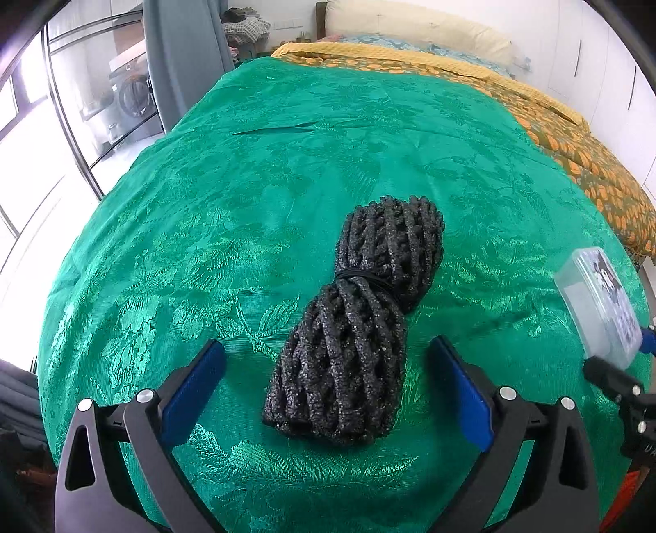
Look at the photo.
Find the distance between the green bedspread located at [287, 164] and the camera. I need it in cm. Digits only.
20.3

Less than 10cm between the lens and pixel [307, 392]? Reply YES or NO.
YES

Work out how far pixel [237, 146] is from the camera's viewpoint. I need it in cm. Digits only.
23.2

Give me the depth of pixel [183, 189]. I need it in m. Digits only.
0.192

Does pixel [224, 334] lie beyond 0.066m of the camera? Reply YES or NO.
YES

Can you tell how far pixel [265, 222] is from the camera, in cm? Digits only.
16.0

